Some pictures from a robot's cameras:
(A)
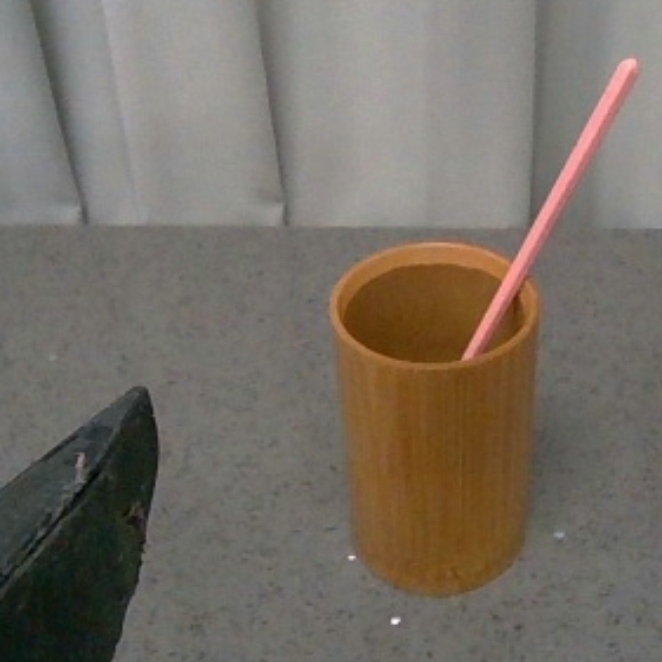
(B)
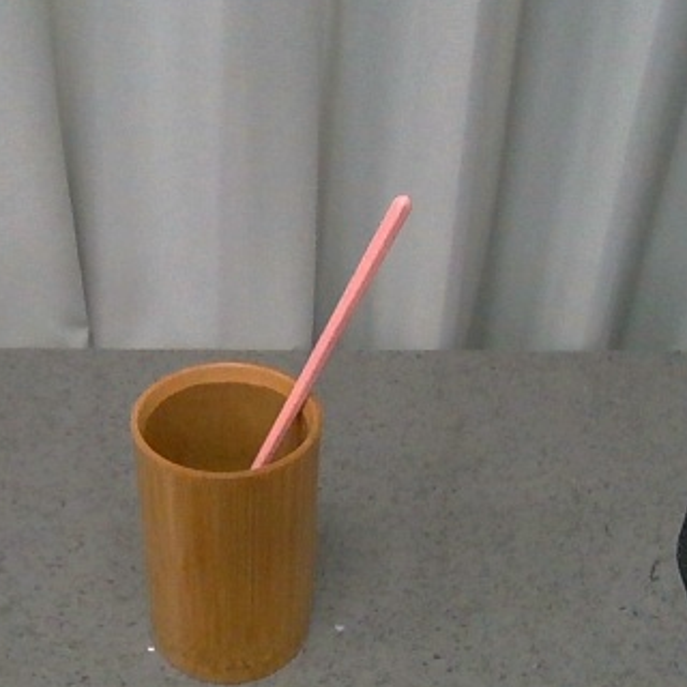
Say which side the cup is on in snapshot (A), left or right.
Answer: right
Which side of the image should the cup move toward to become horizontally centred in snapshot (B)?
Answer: right
